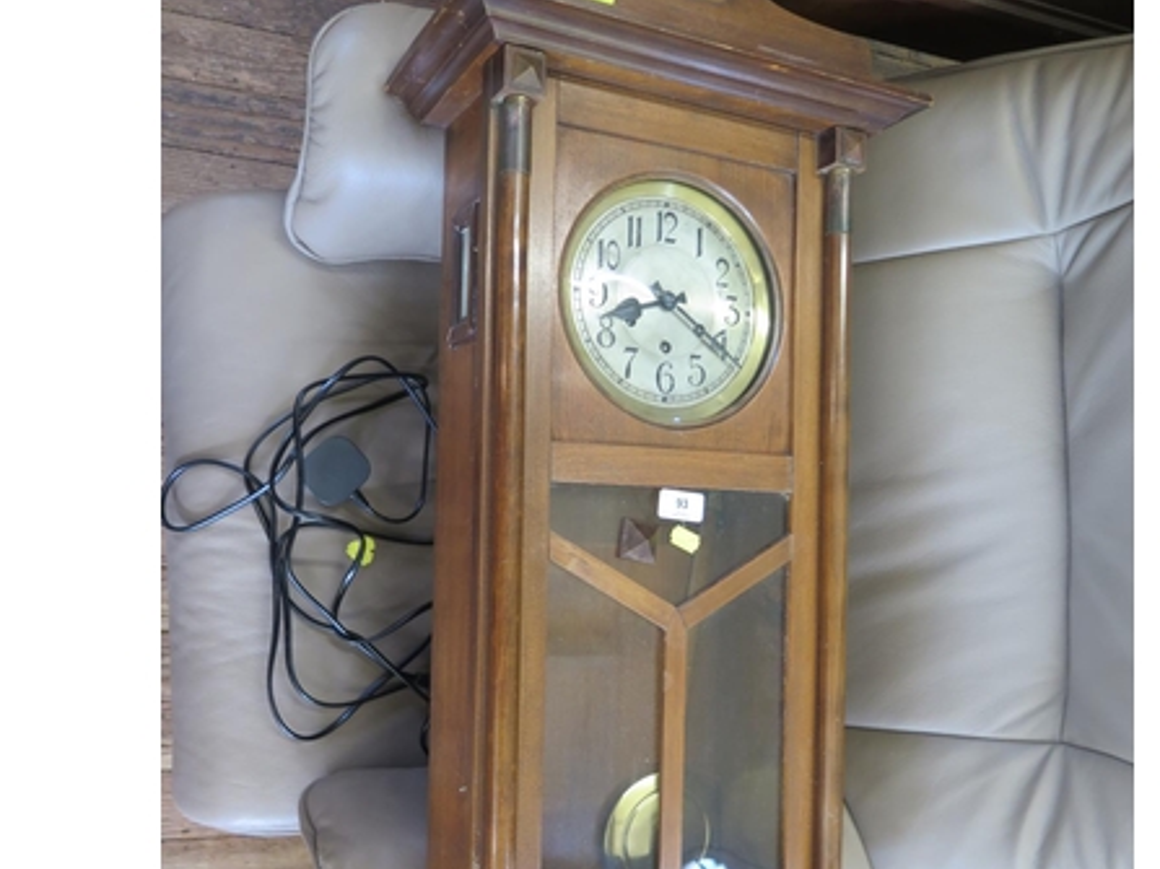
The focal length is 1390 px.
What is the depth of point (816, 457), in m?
1.020
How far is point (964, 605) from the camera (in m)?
1.201
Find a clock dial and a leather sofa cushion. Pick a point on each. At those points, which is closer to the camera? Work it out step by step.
Clock dial: at (668, 302), depth ≈ 96.8 cm
Leather sofa cushion: at (992, 507), depth ≈ 120.1 cm
Comparison: 96.8 < 120.1
Closer: clock dial
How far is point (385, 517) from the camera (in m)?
1.183
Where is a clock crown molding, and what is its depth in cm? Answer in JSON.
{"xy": [652, 35], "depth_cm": 91.8}
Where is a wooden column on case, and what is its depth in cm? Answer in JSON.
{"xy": [831, 564], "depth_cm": 101.9}
